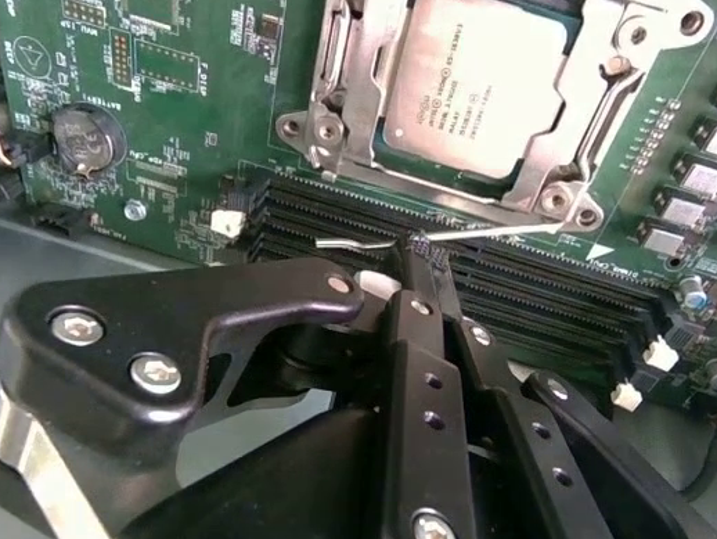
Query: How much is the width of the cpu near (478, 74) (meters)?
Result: 0.04
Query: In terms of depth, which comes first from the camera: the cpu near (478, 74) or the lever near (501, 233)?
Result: cpu
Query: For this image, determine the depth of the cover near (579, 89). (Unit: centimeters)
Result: 14
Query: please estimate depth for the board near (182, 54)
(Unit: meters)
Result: 0.16
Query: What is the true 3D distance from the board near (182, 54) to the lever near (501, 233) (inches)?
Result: 4
